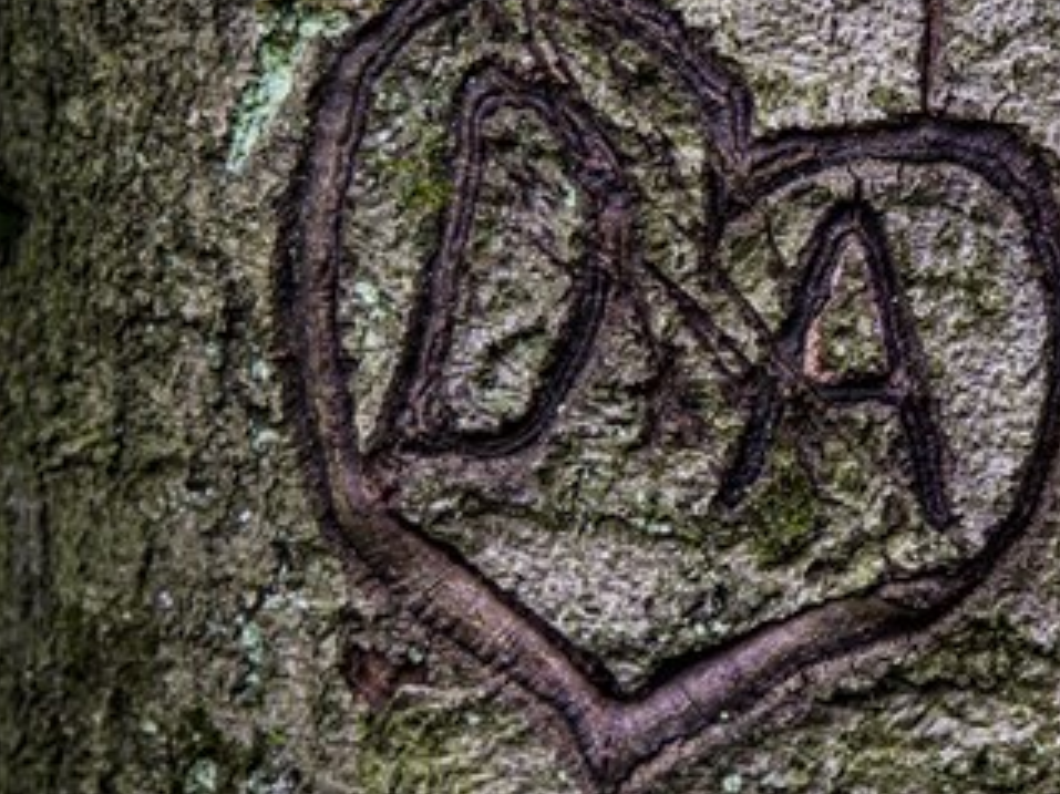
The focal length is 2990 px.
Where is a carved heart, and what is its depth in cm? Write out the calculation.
Position in the image: (576, 343)
Edges: (323, 78), (942, 616)
Size in pixels = √((942 − 323)² + (616 − 78)²) = 820 px
Physical size ≈ 22.6 cm
Distance from the camera = focal length × physical size ÷ size in pixels = 2990 × 22.6 ÷ 820 = 82.4 cm
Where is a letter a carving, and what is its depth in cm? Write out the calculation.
Position in the image: (855, 387)
Edges: (839, 204), (935, 526)
Size in pixels = √((935 − 839)² + (526 − 204)²) = 336 px
Physical size ≈ 9.3 cm
Distance from the camera = focal length × physical size ÷ size in pixels = 2990 × 9.3 ÷ 336 = 82.8 cm
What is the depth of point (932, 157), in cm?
82.3
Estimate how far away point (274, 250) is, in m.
0.838
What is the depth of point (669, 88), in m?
0.823
